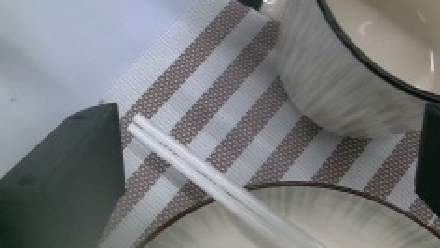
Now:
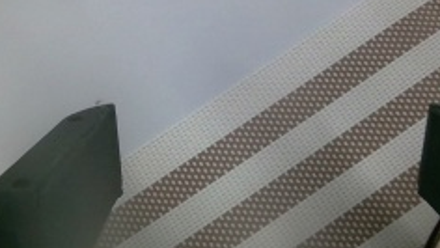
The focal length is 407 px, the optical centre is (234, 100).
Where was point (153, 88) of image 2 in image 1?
out of view
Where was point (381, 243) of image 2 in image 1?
out of view
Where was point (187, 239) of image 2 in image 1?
out of view
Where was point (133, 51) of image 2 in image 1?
out of view
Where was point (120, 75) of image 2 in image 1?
out of view
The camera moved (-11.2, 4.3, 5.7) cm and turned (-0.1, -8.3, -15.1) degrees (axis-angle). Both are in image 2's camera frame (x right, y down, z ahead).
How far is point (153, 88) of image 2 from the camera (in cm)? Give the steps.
Same point in image 1: out of view, so can't triangulate
Depth by eye ≈ 15.5 cm
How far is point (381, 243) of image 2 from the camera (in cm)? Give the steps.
Same point in image 1: out of view, so can't triangulate
Depth by eye ≈ 13.7 cm
